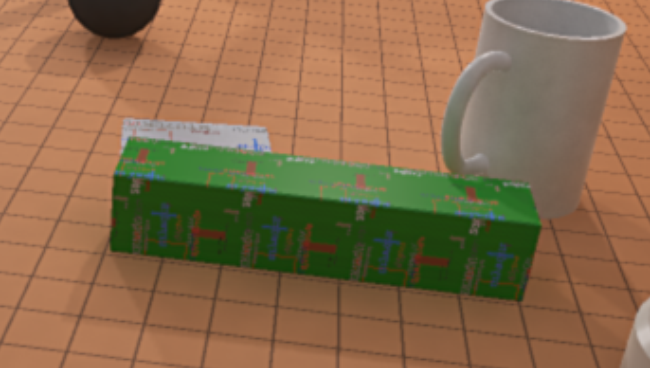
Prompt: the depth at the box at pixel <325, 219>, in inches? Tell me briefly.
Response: Approximately 21.1 inches.

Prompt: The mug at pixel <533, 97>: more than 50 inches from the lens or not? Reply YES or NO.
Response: NO

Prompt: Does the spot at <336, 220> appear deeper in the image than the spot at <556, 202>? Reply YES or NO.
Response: NO

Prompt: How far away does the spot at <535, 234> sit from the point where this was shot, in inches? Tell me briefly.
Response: Close to 21.2 inches.

